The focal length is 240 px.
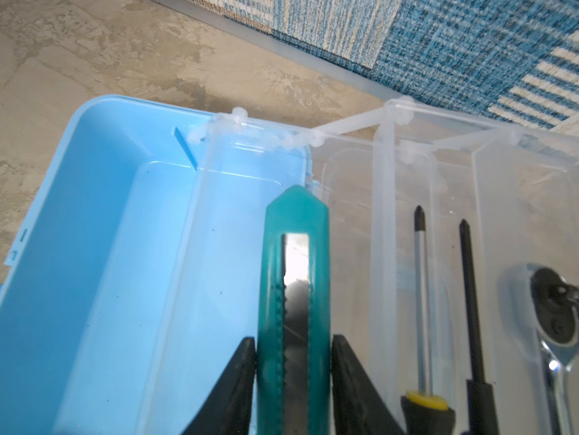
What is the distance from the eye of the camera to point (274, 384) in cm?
8.2

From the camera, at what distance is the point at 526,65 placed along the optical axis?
0.230 metres

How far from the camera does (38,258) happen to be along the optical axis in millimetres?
143

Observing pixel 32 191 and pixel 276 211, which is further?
pixel 32 191

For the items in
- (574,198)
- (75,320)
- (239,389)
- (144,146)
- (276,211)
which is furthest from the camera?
(574,198)

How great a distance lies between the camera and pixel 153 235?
21.4 cm

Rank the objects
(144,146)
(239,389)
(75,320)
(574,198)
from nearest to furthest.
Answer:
(239,389)
(75,320)
(144,146)
(574,198)

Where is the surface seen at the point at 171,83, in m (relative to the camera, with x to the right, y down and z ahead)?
(-0.123, -0.132, 0.258)

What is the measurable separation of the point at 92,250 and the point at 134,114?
0.097m

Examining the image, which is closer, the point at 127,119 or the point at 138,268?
the point at 127,119

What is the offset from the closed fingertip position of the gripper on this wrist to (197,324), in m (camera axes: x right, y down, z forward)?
(-0.074, 0.030, 0.103)

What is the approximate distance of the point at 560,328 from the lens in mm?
98

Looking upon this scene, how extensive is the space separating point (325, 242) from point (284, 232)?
0.016 metres

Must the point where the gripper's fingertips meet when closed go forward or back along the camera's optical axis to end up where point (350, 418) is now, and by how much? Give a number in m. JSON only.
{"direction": "back", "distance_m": 0.026}

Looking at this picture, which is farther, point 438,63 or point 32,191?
point 438,63

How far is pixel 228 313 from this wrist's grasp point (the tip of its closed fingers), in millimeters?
120

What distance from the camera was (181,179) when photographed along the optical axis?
0.228 m

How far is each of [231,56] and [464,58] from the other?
246 millimetres

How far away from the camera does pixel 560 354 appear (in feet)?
0.318

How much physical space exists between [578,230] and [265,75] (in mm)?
360

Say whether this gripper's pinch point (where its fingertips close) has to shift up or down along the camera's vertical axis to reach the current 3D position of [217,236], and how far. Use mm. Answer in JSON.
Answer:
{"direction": "up", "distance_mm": 34}

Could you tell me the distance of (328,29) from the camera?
0.277 metres

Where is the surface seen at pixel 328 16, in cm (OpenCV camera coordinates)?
(4.2, -20.6, 26.5)

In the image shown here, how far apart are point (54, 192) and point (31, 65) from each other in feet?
0.686

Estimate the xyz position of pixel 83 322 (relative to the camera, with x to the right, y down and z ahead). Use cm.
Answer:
(-15.0, 7.1, 18.2)

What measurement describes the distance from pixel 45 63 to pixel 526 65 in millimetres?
481

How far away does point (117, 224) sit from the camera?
0.203 metres
